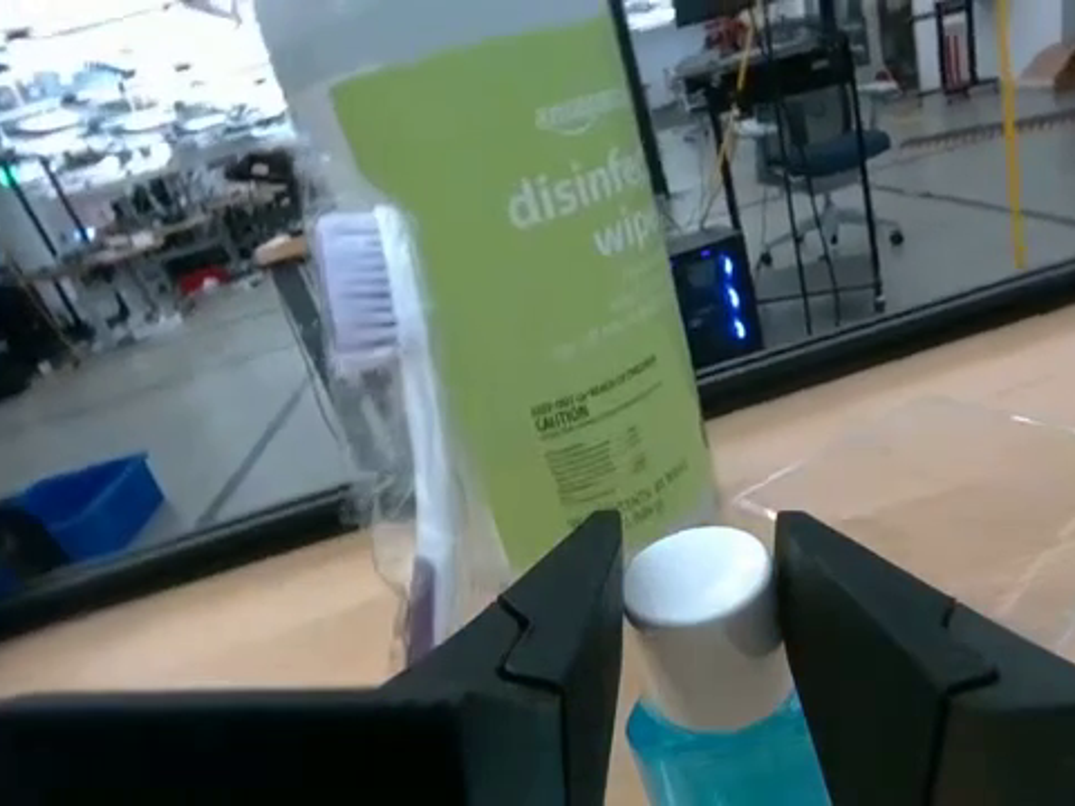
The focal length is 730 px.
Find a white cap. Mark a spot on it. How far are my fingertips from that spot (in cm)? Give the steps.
Where the fingertips would meet: at (697, 537), depth ≈ 11.0 cm
White cap: at (702, 574), depth ≈ 10.2 cm
Ahead = object depth - fingertip depth = 10.2 - 11.0 = -0.8 cm
Right of the fingertips ≈ 0.0 cm
Down from the fingertips ≈ 0.4 cm
Straight-line distance = √(ahead² + right² + down²) = √((-0.8)² + 0.0² + 0.4²) = 0.9 cm
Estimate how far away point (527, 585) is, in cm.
8.0
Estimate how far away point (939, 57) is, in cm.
520.6
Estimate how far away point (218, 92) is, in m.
4.662
